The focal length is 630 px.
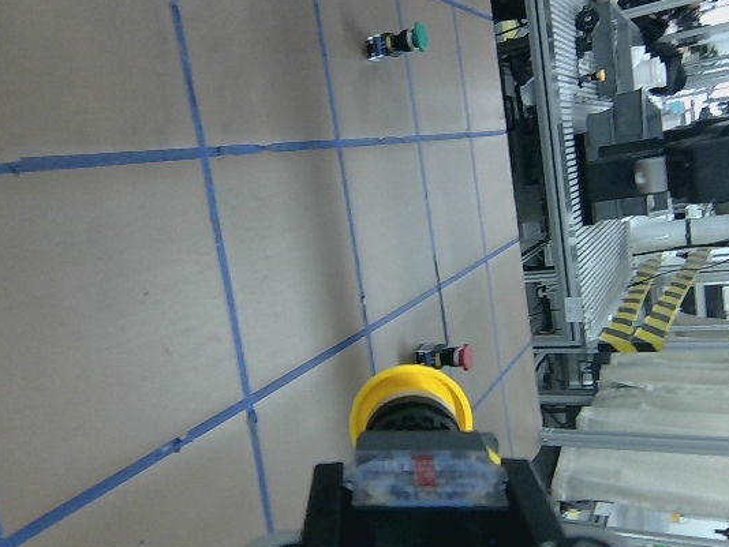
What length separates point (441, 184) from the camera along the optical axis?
1056 mm

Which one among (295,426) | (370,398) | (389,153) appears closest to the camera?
(370,398)

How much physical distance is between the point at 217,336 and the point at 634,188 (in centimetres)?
38.5

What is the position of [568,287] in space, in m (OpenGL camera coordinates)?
(0.640, -0.043, -1.980)

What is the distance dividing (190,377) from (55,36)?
0.940ft

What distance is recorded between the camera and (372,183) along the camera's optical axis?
2.793ft

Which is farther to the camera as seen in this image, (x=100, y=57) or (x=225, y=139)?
(x=225, y=139)

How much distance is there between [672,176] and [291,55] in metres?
0.497

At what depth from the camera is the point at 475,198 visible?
119.9 centimetres

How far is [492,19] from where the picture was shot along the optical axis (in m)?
1.349

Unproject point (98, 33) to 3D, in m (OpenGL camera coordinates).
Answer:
(-0.205, 0.186, -0.491)

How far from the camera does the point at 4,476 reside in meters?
0.407

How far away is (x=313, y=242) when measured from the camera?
725 mm

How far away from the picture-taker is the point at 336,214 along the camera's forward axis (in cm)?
77.2

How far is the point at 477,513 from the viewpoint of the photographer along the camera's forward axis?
13.2 centimetres

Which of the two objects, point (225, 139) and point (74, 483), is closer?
point (74, 483)

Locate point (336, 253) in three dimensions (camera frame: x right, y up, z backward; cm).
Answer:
(-3.4, 2.5, -76.7)

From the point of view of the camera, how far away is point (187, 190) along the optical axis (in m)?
0.561

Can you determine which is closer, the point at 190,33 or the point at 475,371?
the point at 190,33

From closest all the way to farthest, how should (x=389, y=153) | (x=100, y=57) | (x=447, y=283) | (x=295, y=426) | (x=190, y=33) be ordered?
(x=100, y=57), (x=190, y=33), (x=295, y=426), (x=389, y=153), (x=447, y=283)

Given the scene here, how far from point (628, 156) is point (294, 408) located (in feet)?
1.467

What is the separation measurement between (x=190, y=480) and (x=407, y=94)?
0.654 metres

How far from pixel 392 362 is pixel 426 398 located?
2.273 ft
